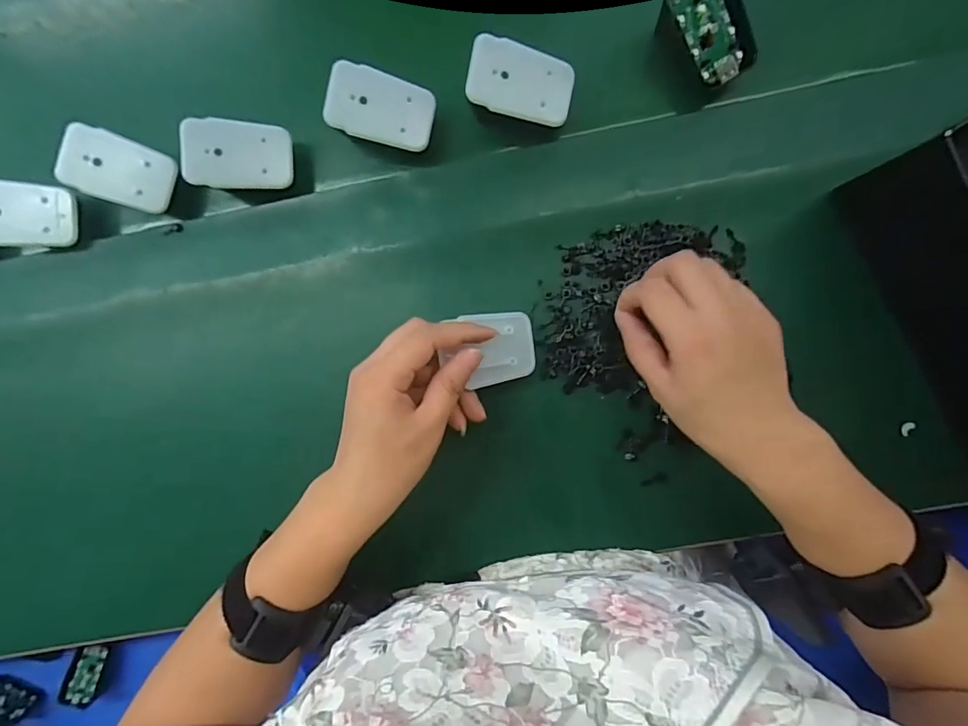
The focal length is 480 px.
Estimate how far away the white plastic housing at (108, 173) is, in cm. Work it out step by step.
Edge pixels: (58, 150), (174, 186)
Real size: about 8.4 cm
Size in pixels = sqrt((174 - 58)^2 + (186 - 150)^2) = 121 px
Depth = focal length * real size / size in pixels = 480 * 8.4 / 121 = 33.3 cm
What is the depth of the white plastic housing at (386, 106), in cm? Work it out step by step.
Edge pixels: (326, 90), (434, 119)
Real size: about 7.4 cm
Size in pixels = sqrt((434 - 326)^2 + (119 - 90)^2) = 112 px
Depth = focal length * real size / size in pixels = 480 * 7.4 / 112 = 31.7 cm
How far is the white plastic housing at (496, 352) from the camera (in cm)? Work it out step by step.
Edge pixels: (442, 322), (533, 371)
Real size: about 6.7 cm
Size in pixels = sqrt((533 - 442)^2 + (371 - 322)^2) = 103 px
Depth = focal length * real size / size in pixels = 480 * 6.7 / 103 = 31.2 cm
